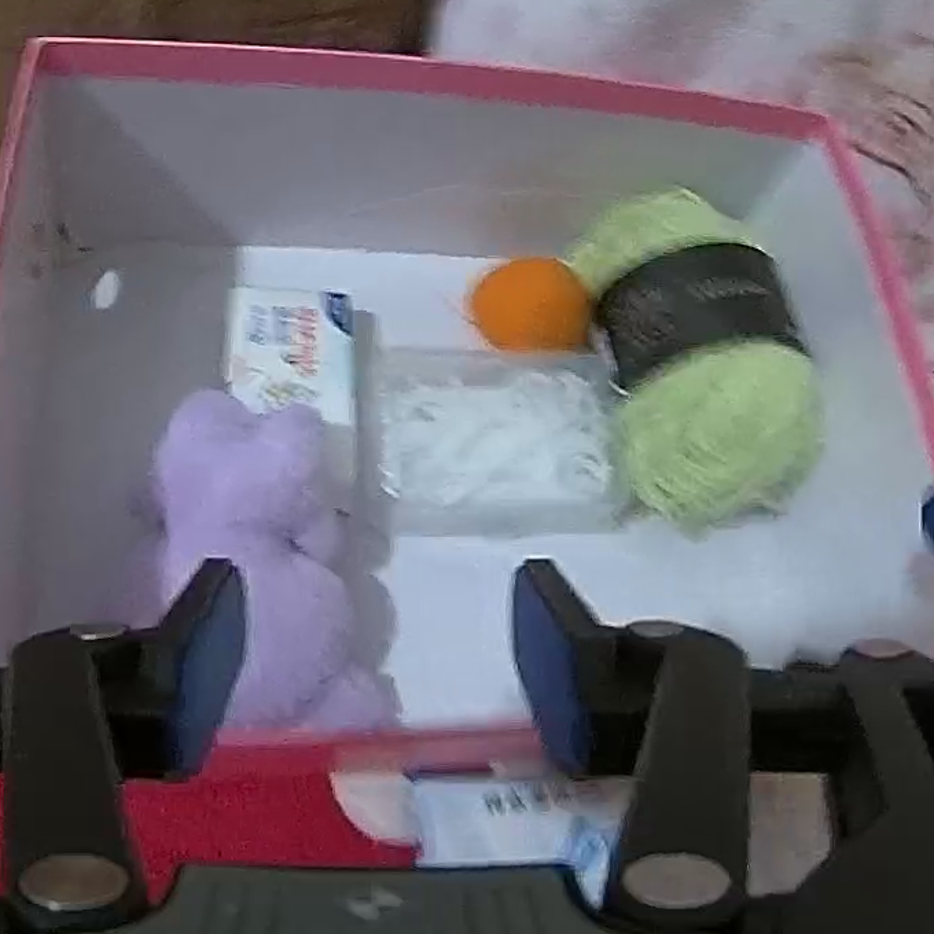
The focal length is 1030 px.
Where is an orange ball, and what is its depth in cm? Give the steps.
Position in the image: (529, 309)
Edges: (466, 308), (589, 303)
Size in pixels = √((589 - 466)² + (308 - 303)²) = 123 px
Actual size ≈ 4.6 cm
Depth = focal length · actual size / size in pixels = 1030 · 4.6 / 123 = 38.5 cm
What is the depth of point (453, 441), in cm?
34.8
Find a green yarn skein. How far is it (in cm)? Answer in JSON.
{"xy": [714, 378], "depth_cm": 33.5}
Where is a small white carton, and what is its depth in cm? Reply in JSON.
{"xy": [295, 357], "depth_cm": 35.9}
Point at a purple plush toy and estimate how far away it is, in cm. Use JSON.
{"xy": [254, 502], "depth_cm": 29.9}
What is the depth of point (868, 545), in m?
0.32
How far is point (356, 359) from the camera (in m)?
0.37
